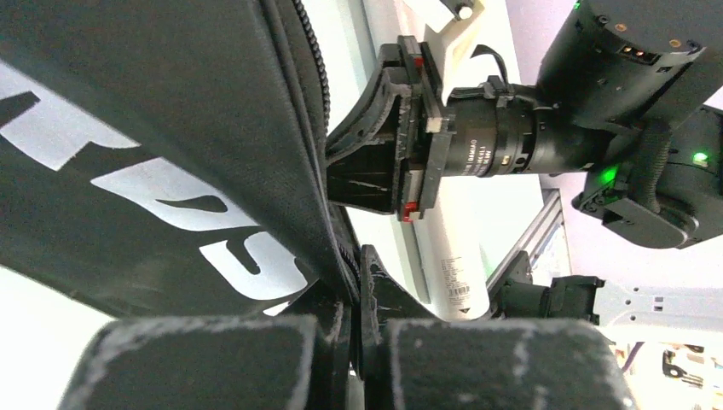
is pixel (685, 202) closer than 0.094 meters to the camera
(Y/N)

N

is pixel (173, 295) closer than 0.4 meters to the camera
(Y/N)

Y

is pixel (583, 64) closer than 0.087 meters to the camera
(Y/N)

N

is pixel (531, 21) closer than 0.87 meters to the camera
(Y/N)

Y

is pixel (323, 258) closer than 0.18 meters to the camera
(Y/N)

Y

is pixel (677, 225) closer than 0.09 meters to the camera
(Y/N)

N

